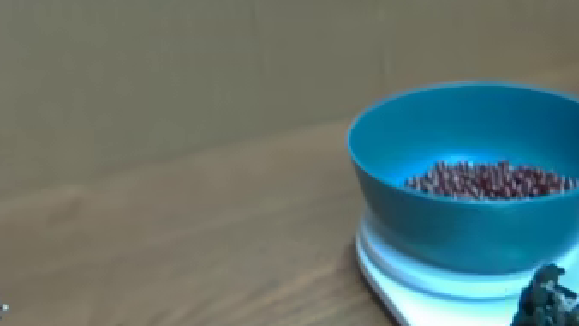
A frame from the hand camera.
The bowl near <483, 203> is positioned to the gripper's right.
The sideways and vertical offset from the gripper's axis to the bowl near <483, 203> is 118 mm right and 101 mm down.
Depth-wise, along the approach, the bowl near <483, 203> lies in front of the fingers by 171 mm.
